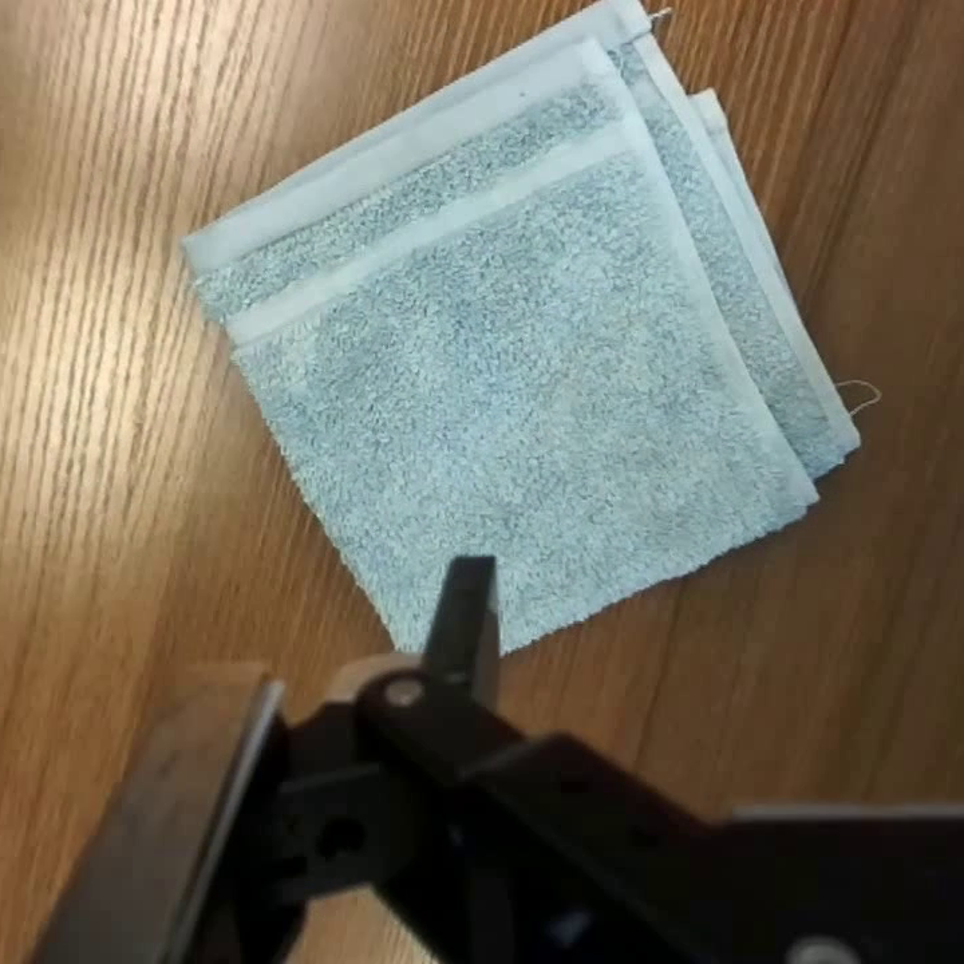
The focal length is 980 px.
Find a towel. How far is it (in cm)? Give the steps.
Position in the image: (517, 417)
Edge pixels: (387, 135), (613, 601)
Apparent span = √((613 − 387)² + (601 − 135)²) = 518 px
Physical span ≈ 17.6 cm
Distance from the camera = focal length × physical span / apparent span = 980 × 17.6 / 518 = 33.3 cm
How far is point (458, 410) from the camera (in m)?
0.339
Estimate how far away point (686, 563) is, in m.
0.351
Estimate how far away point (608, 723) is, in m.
0.386
